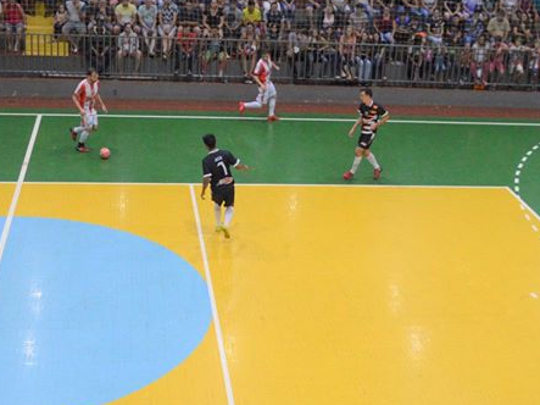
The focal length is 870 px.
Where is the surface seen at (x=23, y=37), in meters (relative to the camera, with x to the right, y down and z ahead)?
(-5.96, -3.99, 21.19)

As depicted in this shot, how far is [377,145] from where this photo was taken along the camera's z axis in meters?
18.8

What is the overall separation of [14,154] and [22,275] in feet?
18.2

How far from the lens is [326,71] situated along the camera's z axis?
885 inches

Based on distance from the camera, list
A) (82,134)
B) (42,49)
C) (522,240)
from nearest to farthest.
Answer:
(522,240) → (82,134) → (42,49)

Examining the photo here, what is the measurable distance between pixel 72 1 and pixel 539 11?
541 inches

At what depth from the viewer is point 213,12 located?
22.9 metres

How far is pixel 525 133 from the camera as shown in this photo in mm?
20548

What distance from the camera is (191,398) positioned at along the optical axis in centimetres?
949

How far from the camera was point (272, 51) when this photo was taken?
73.6ft

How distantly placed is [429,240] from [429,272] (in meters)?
1.20

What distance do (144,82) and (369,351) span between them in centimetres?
1248

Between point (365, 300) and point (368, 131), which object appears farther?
point (368, 131)

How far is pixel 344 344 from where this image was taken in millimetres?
10733

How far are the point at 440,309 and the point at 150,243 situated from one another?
14.6ft

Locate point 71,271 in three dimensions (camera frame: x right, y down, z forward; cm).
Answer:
(-278, 96, 1216)

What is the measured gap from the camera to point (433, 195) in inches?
626

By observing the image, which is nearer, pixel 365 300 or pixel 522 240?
pixel 365 300

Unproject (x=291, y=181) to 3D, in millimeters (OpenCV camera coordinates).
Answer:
(410, -395, 16213)

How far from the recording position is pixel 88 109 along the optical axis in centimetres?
1689

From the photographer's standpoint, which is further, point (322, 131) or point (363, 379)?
point (322, 131)

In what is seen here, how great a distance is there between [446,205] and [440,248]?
6.55 ft

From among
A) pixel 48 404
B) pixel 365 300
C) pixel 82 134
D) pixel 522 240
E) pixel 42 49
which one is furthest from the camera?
pixel 42 49
